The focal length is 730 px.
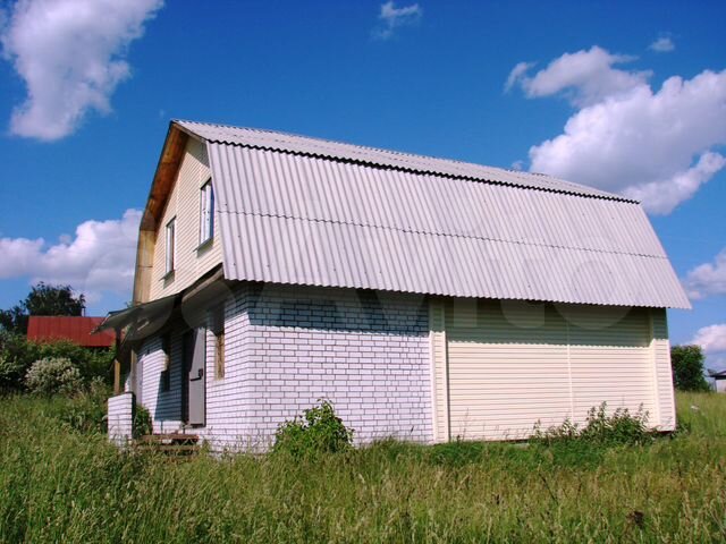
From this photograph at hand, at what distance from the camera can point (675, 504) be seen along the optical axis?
6191 mm

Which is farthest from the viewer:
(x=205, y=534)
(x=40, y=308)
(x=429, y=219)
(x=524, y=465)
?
(x=40, y=308)

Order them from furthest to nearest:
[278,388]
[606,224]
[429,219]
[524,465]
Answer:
[606,224]
[429,219]
[278,388]
[524,465]

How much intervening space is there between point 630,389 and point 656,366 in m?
0.80

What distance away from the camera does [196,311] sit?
46.6 feet

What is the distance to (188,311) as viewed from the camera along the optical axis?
575 inches

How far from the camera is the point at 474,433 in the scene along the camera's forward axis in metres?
13.1

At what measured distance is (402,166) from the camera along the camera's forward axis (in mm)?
14250

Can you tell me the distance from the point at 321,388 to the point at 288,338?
97cm

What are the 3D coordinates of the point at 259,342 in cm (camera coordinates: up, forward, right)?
(-111, 1141, -162)

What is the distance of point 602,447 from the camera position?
11961 millimetres

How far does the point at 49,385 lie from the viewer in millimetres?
29438

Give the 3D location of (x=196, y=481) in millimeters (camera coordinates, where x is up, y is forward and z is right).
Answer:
(-1830, 6375, -1453)

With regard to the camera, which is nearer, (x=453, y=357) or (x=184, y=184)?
(x=453, y=357)

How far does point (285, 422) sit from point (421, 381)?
2599mm

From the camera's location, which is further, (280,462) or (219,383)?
(219,383)

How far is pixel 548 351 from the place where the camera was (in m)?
14.2

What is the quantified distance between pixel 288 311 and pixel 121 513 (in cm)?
666

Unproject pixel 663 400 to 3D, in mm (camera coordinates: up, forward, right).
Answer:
(-2678, 15164, 6240)

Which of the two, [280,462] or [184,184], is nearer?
[280,462]

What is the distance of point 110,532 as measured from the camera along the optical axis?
4.95 metres

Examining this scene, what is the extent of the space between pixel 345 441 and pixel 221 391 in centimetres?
261

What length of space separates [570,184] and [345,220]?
809 centimetres
